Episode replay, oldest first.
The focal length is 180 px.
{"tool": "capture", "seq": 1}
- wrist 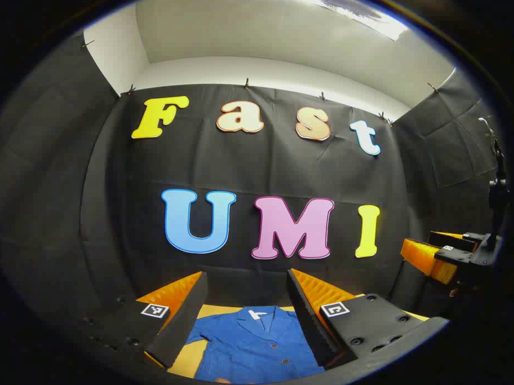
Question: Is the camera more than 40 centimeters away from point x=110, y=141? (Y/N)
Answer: Y

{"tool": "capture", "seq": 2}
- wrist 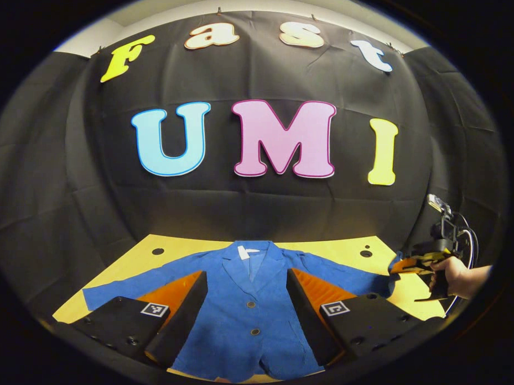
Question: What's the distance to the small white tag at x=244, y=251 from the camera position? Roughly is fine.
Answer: 59 centimeters

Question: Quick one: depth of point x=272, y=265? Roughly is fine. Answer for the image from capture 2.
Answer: 51 centimeters

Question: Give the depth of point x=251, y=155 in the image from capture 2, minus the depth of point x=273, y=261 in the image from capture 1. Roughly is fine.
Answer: -13 centimeters

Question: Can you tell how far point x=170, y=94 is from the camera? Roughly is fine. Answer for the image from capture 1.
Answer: 75 centimeters

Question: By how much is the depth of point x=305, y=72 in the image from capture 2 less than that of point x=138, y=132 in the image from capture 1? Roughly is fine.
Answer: 25 centimeters

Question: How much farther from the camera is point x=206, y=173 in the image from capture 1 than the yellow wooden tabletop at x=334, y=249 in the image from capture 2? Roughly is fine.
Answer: 11 centimeters

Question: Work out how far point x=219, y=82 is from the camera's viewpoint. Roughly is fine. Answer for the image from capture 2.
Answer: 50 centimeters

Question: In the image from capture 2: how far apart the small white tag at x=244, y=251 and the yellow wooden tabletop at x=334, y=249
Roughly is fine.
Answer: 36 centimeters

